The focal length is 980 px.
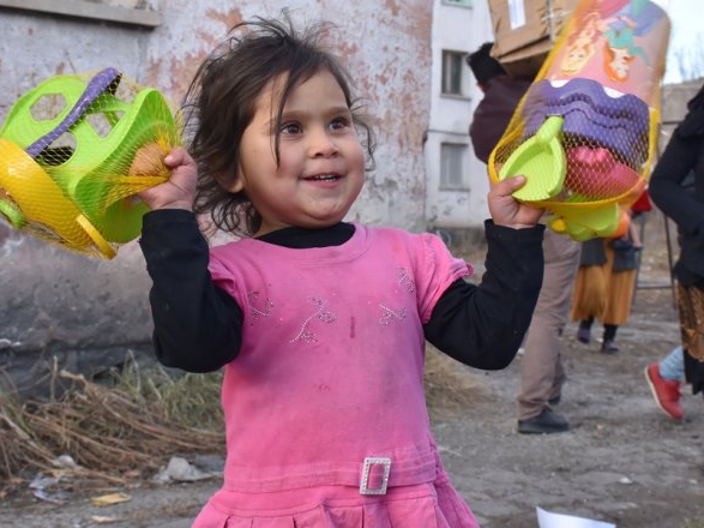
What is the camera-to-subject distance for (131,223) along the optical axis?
5.95 feet

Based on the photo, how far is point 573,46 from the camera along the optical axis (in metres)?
2.13

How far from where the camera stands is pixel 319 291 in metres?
1.82

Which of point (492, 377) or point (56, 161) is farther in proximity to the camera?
point (492, 377)

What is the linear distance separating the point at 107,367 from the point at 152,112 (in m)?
3.26

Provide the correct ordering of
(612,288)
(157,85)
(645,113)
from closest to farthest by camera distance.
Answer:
(645,113), (157,85), (612,288)

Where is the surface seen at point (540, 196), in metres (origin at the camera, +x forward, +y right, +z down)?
(1.75, 0.33, -0.12)

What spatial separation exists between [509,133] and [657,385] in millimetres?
3850

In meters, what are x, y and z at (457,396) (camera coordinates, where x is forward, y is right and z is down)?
(5.78, 0.62, 0.78)

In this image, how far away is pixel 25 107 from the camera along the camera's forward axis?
1801 millimetres

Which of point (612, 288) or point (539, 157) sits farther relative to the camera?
point (612, 288)

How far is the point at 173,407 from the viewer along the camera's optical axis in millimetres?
4581

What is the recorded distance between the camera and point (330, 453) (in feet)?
5.78

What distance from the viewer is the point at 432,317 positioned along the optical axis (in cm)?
194

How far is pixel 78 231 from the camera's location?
5.69 feet

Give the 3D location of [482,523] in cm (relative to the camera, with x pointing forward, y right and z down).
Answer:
(368, 49, 97)

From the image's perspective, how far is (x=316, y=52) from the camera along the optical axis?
1.97 meters

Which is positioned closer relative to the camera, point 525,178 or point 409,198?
point 525,178

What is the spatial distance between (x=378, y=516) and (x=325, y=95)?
0.79 meters

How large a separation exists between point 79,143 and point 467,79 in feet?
83.7

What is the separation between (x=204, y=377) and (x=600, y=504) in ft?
6.44

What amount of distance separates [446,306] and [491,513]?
211cm

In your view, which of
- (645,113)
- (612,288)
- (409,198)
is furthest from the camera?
(612,288)
